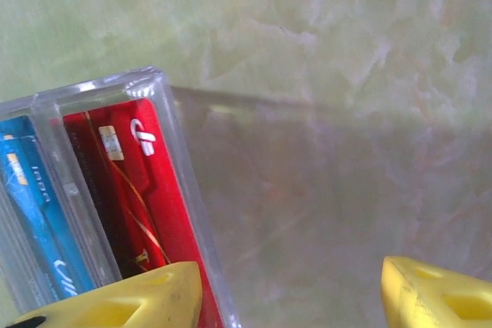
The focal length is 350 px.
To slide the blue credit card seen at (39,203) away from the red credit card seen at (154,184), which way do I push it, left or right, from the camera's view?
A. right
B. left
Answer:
B
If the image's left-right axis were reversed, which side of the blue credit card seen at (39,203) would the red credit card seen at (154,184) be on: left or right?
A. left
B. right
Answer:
A
